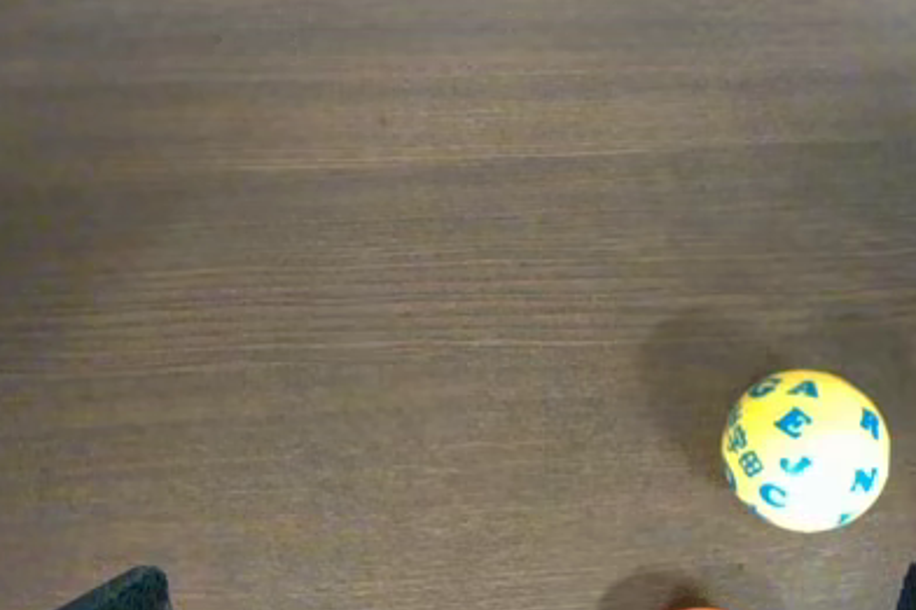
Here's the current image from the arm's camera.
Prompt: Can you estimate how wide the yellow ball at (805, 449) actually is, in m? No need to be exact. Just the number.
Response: 0.06

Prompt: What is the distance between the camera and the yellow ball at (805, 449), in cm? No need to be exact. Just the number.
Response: 29

